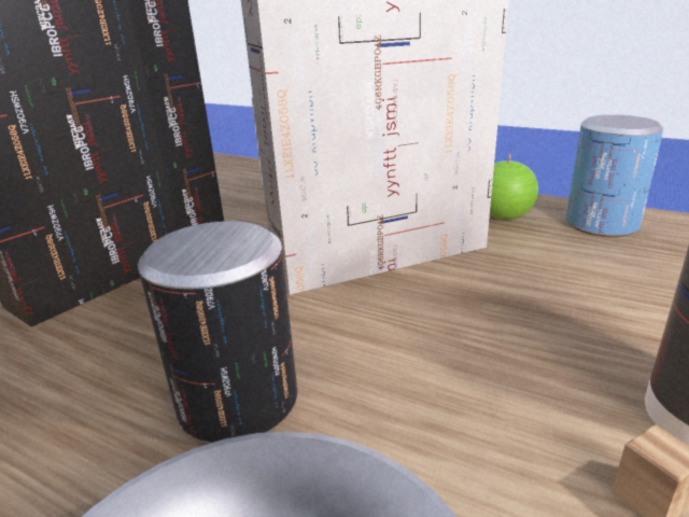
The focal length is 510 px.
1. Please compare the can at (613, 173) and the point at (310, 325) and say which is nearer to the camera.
The point at (310, 325)
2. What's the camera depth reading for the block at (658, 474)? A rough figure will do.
Approx. 224mm
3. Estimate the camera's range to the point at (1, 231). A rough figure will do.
Approx. 380mm
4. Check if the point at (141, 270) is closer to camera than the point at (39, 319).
Yep
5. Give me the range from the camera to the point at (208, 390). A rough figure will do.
Approx. 272mm
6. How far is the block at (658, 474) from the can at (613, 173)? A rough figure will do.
Approx. 334mm
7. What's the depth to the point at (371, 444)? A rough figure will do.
Approx. 288mm
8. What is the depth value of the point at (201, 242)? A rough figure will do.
Approx. 278mm
